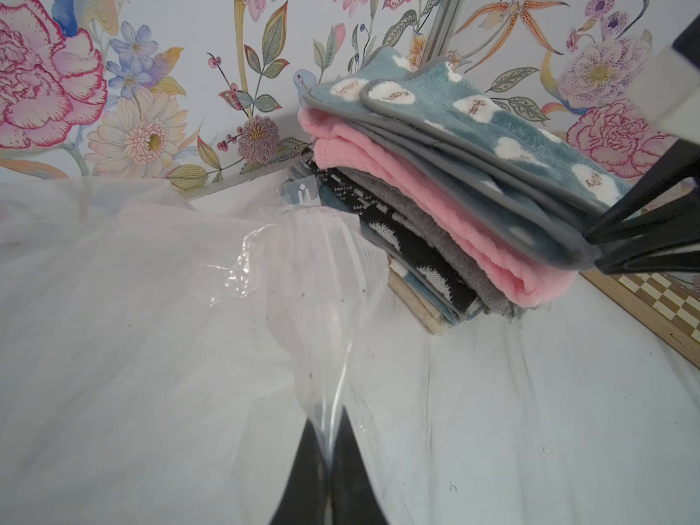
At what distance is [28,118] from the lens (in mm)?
291

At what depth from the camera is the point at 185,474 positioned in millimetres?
236

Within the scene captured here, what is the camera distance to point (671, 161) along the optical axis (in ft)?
0.611

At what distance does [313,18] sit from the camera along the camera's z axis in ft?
1.537

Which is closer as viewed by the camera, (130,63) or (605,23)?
(130,63)

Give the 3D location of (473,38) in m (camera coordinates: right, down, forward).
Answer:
(0.274, -0.470, 0.669)

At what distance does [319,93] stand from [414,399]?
34.7cm

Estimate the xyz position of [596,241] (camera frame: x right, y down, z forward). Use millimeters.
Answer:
(175, -14, 221)

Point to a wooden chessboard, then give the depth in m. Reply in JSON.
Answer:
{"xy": [678, 313], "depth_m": 0.486}

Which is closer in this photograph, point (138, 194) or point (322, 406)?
point (322, 406)

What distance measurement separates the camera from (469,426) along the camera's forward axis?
0.325 metres

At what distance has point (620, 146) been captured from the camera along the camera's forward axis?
584 millimetres

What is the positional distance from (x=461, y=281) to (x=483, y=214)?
0.287 ft

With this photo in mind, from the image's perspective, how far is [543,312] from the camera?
461 mm

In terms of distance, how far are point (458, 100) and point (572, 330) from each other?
13.60 inches

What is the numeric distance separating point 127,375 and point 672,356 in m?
0.704

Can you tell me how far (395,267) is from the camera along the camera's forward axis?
0.389 metres

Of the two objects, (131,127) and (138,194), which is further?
(138,194)
